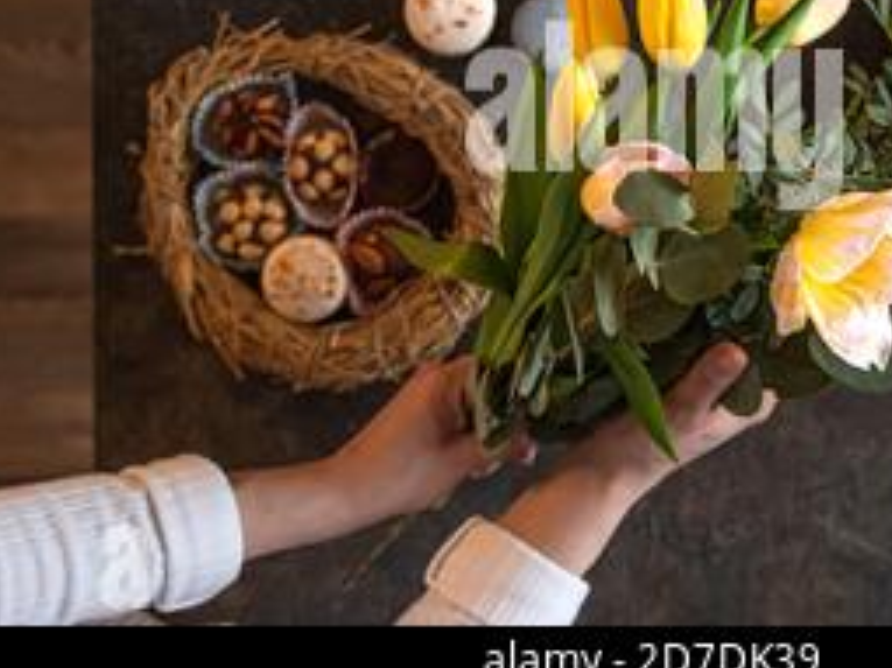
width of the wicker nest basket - 0.22 metres
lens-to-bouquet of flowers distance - 1.09 metres
